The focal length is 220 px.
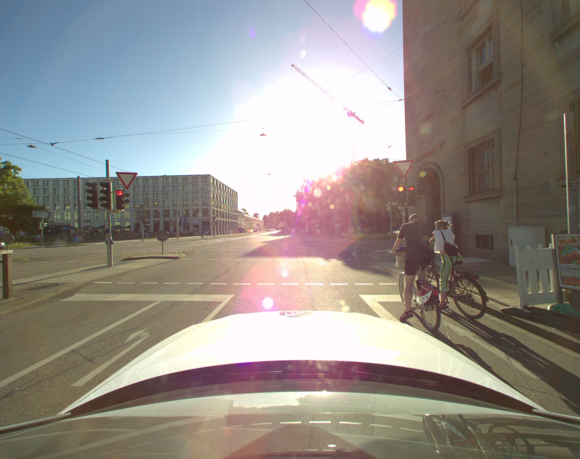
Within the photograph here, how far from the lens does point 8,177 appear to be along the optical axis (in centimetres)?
4191

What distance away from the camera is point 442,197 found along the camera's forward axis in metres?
11.0

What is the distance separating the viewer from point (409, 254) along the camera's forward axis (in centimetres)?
364

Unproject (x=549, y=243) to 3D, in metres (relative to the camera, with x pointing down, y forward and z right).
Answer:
(0.26, 3.64, 4.29)

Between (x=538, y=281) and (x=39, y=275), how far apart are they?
1383 centimetres

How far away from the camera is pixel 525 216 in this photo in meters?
7.05

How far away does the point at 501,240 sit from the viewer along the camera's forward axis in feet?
25.9

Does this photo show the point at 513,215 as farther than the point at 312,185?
No

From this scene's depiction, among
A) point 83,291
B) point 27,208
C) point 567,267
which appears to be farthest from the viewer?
point 27,208

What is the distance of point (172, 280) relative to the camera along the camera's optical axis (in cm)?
682

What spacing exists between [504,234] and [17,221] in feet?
207

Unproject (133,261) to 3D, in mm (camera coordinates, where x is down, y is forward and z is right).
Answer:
(1575, 10367, -7646)

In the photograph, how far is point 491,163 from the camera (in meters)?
8.18

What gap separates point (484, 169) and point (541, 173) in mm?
2453

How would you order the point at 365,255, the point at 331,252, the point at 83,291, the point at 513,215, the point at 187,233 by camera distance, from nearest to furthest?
the point at 83,291 → the point at 513,215 → the point at 365,255 → the point at 331,252 → the point at 187,233

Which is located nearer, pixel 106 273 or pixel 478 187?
pixel 106 273

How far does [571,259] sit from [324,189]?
48.0 meters

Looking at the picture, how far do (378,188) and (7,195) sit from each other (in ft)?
212

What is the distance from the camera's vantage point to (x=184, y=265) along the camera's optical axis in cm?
949

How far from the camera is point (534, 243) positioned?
12.1 ft

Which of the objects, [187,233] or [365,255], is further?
[187,233]

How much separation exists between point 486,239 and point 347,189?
42.3 meters

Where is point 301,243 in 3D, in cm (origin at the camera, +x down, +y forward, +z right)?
(156, 2281, 77)
